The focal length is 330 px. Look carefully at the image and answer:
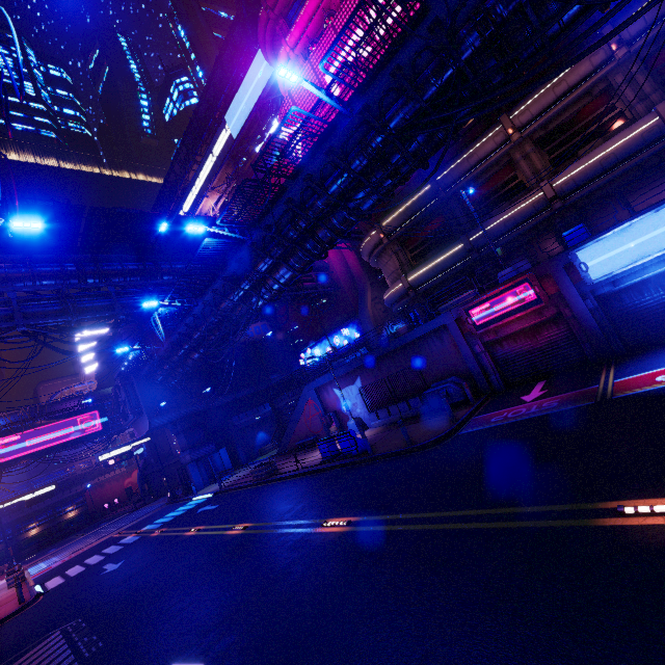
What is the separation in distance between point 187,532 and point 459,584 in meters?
16.9

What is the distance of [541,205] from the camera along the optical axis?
18812 mm

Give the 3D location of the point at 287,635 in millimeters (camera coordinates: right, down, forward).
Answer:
(-800, 5359, 5883)

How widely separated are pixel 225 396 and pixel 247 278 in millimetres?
22838

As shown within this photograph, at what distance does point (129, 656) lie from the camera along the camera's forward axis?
7.62 meters

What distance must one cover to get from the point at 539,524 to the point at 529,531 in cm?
24

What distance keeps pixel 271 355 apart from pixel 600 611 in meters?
41.1

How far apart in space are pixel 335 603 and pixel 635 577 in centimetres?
468

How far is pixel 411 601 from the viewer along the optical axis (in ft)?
17.5

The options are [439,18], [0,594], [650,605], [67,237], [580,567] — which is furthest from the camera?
[0,594]

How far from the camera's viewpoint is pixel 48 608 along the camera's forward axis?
15.0 metres

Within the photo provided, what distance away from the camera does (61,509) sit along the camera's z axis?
56250 mm

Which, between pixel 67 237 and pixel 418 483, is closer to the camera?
pixel 418 483

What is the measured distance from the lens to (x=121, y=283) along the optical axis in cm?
2338

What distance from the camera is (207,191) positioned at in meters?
52.0

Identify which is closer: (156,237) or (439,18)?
(439,18)

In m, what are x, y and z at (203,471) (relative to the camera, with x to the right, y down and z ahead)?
(-12.74, 13.66, 32.75)

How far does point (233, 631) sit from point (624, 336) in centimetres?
1713

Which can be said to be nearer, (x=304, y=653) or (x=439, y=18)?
(x=304, y=653)

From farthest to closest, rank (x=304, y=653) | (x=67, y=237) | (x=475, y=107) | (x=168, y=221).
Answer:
1. (x=168, y=221)
2. (x=67, y=237)
3. (x=475, y=107)
4. (x=304, y=653)

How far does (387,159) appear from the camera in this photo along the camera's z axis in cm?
1379

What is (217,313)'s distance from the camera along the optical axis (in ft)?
72.1

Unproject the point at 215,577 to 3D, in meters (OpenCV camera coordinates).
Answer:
(-3.48, 7.29, 9.91)
